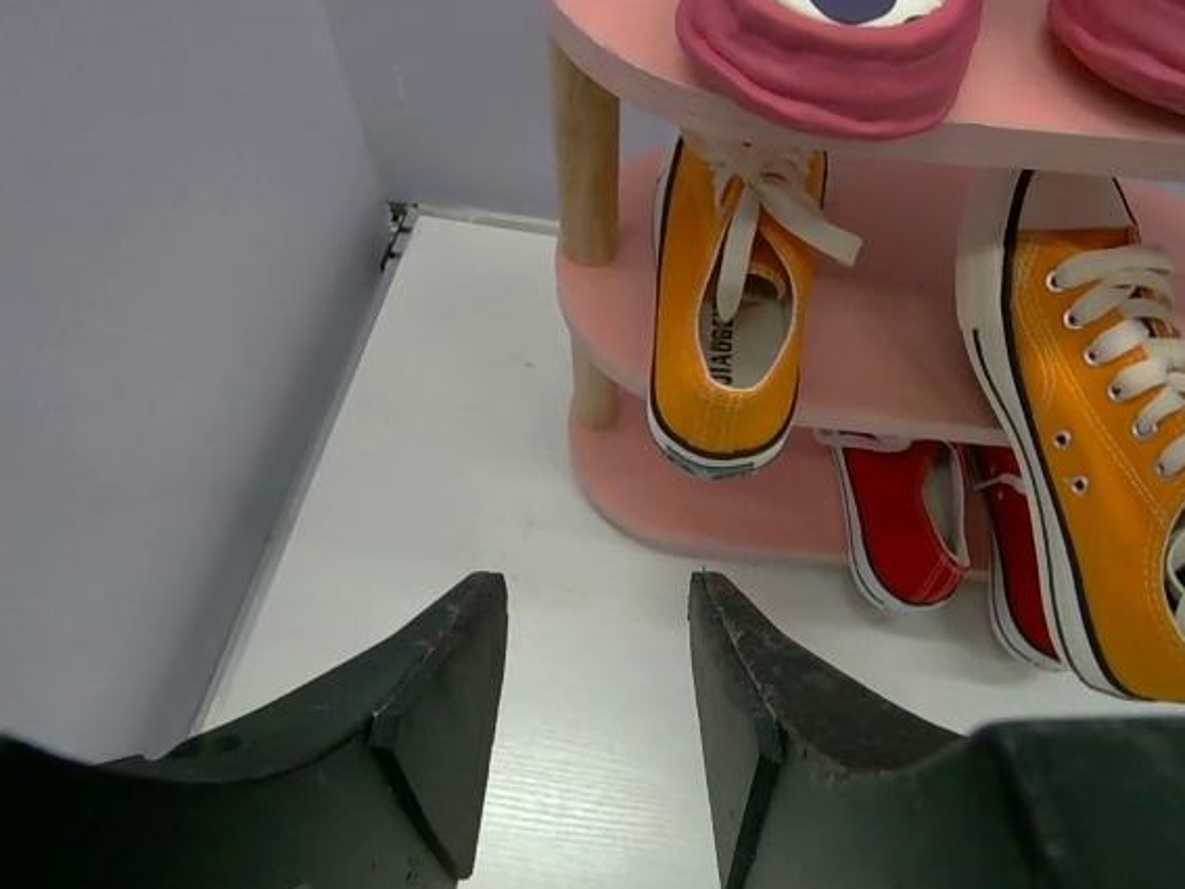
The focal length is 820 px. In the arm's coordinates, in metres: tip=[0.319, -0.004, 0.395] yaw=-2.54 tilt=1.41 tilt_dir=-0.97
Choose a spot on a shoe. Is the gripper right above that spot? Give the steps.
Shoe: at (839, 59)
Where the gripper would land: (601, 846)
Error right in the picture ≈ 0.059 m
Error up in the picture ≈ 0.139 m
Picture right, in the arm's axes = (cos(yaw), sin(yaw)) = (cos(-2.54), sin(-2.54)) = (-0.824, -0.566)
Picture up, in the arm's axes = (-sin(yaw), cos(yaw)) = (0.566, -0.824)
Move = error right × picture right + error up × picture up = 0.059 × (-0.824, -0.566) + 0.139 × (0.566, -0.824) = (0.030, -0.148) m
New position = tip + move = (0.319, -0.004) + (0.030, -0.148) = (0.349, -0.152) m
Distance to move = √(0.030² + (-0.148)²) = 0.151 m
Lined up (within 0.02 m)? 0.151 ≥ 0.02, so no
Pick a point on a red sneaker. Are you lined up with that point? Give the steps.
Red sneaker: at (903, 488)
Where the gripper would land: (601, 846)
Error right in the picture ≈ 0.185 m
Error up in the picture ≈ 0.196 m
Picture right, in the arm's axes = (cos(yaw), sin(yaw)) = (cos(-2.54), sin(-2.54)) = (-0.824, -0.566)
Picture up, in the arm's axes = (-sin(yaw), cos(yaw)) = (0.566, -0.824)
Move = error right × picture right + error up × picture up = 0.185 × (-0.824, -0.566) + 0.196 × (0.566, -0.824) = (-0.042, -0.266) m
New position = tip + move = (0.319, -0.004) + (-0.042, -0.266) = (0.277, -0.270) m
Distance to move = √((-0.042)² + (-0.266)²) = 0.269 m
Lined up (within 0.02 m)? 0.269 ≥ 0.02, so no
